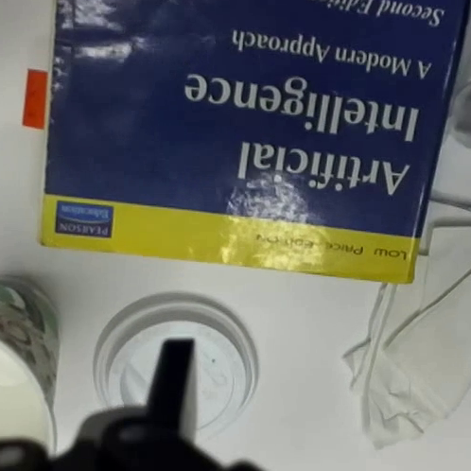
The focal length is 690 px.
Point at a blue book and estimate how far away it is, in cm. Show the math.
Location: (255, 65)
Endpoints: (52, 86), (446, 113)
Apparent size = √((446 − 52)² + (113 − 86)²) = 395 px
Real size ≈ 17.8 cm
Depth = focal length × real size / apparent size = 690 × 17.8 / 395 = 31.1 cm
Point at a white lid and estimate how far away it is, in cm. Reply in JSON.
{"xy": [166, 316], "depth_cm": 37.6}
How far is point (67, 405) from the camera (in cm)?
39.2
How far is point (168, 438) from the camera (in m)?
0.114
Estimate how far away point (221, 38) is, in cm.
30.1
